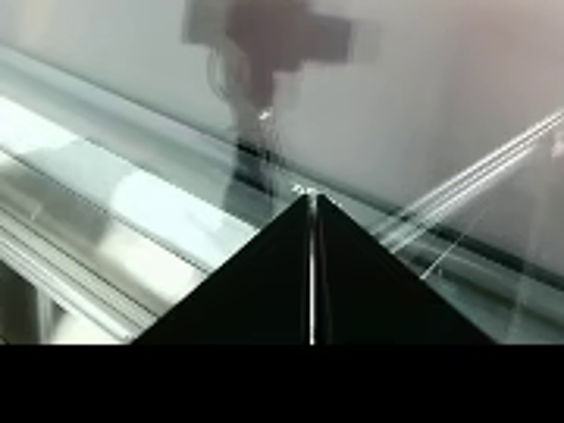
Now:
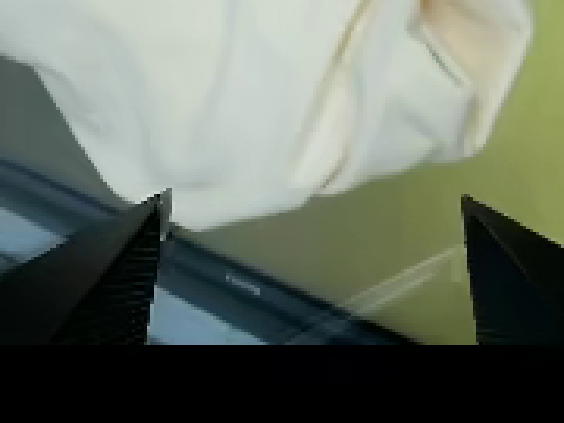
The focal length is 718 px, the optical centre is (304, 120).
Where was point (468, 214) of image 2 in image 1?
on the gripper
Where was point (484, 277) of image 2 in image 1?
on the gripper
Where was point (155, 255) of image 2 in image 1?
on the gripper
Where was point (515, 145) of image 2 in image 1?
out of view
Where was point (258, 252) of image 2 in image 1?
[327, 147]
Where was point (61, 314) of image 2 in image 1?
on the gripper
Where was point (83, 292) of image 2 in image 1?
on the gripper
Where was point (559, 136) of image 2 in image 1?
out of view
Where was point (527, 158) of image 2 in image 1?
out of view
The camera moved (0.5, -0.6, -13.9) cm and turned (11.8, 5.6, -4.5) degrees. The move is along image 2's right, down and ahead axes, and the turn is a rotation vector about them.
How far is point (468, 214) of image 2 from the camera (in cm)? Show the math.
Same point in image 1: it moves with the camera, so can't triangulate
Depth by eye: about 14.8 cm
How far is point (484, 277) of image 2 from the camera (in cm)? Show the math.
Same point in image 1: it moves with the camera, so can't triangulate
Depth by eye: about 13.2 cm
